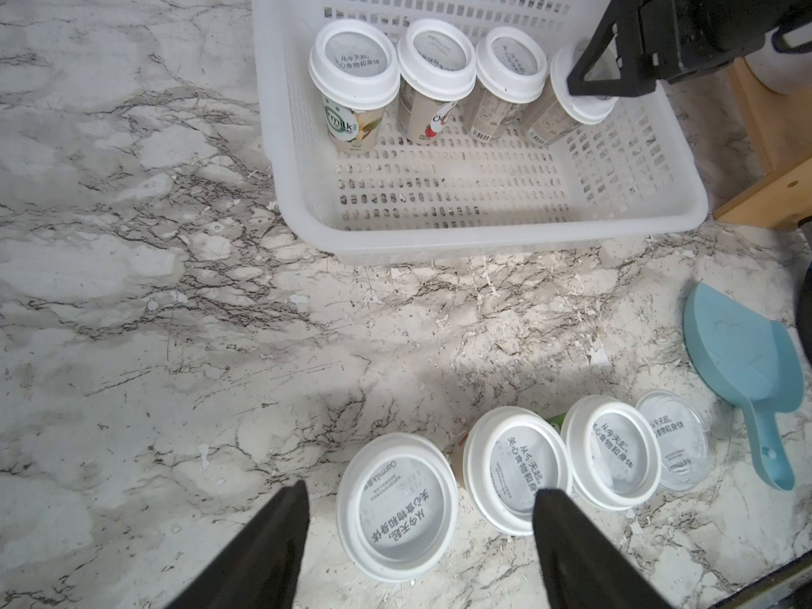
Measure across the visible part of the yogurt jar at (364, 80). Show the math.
Actual size ~ 6.3 cm
Endpoints: (321, 95), (398, 70)
Size in the image = sqrt((398 - 321)**2 + (95 - 70)**2) = 81 px
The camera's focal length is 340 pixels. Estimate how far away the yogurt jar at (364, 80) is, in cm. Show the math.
Distance from the camera = focal length * actual size / size in the image = 340 * 6.3 / 81 = 26.4 cm
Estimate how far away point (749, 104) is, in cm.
42.9
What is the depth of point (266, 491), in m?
0.240
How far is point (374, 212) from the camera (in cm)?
32.6
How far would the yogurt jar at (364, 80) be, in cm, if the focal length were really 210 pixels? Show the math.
Distance from the camera = focal length * actual size / size in the image = 210 * 6.3 / 81 = 16.3 cm
